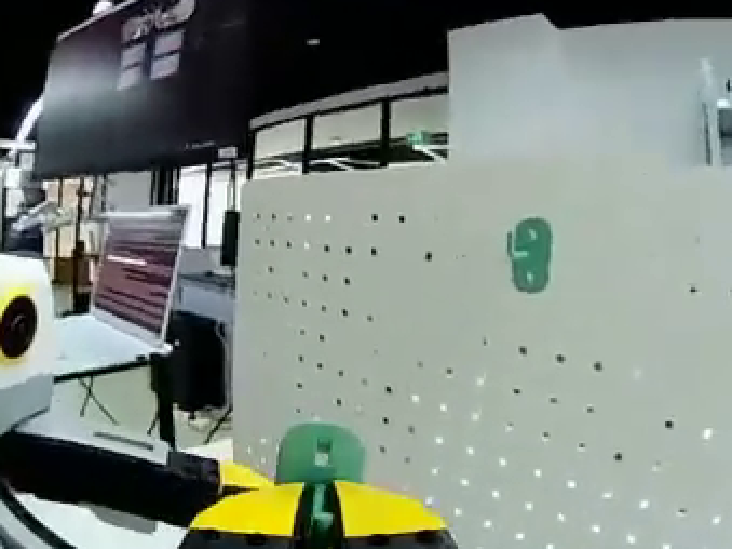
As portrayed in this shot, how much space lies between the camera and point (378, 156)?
4011 millimetres

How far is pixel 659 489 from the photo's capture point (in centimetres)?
20.8

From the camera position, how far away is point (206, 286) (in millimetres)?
2976

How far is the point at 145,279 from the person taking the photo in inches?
29.76

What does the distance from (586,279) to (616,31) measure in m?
2.881

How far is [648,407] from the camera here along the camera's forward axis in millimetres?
218

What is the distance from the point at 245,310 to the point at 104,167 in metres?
0.461

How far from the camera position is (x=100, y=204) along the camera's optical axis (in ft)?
11.698

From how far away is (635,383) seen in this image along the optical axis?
8.86 inches

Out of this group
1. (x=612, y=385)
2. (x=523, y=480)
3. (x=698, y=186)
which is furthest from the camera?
(x=523, y=480)

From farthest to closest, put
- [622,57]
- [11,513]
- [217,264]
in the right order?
1. [217,264]
2. [622,57]
3. [11,513]

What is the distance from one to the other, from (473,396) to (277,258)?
232 millimetres

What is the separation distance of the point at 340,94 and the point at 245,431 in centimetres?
412.7

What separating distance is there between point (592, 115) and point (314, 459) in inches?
111.90

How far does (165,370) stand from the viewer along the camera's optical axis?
32.73 inches

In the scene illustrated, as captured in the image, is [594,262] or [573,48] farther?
[573,48]

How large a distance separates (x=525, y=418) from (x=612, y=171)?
6.26 inches

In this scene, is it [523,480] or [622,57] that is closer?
[523,480]

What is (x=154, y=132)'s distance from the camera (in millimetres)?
643

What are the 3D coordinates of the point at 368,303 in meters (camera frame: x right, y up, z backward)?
(0.002, -0.023, -0.358)

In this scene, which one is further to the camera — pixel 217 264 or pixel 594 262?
pixel 217 264

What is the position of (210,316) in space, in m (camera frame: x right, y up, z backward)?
(-1.014, -0.280, -2.867)

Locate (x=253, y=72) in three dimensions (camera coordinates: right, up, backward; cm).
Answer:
(-15.1, 28.2, -57.8)
